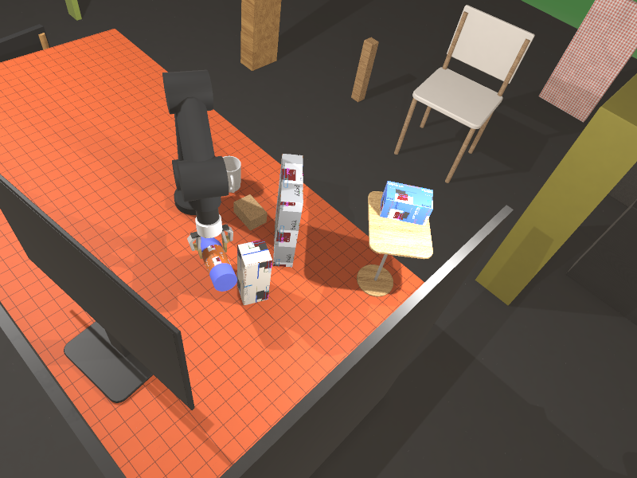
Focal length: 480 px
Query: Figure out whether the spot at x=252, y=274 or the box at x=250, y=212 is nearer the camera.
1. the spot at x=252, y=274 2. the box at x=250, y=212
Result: 1. the spot at x=252, y=274
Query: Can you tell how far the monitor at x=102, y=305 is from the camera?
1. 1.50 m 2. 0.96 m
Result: 2. 0.96 m
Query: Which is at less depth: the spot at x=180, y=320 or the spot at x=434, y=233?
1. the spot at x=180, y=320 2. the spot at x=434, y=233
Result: 1. the spot at x=180, y=320
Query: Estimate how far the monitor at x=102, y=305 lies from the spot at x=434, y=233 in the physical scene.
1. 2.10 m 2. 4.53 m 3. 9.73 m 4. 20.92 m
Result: 1. 2.10 m
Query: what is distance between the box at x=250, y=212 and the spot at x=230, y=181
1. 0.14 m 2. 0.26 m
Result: 1. 0.14 m
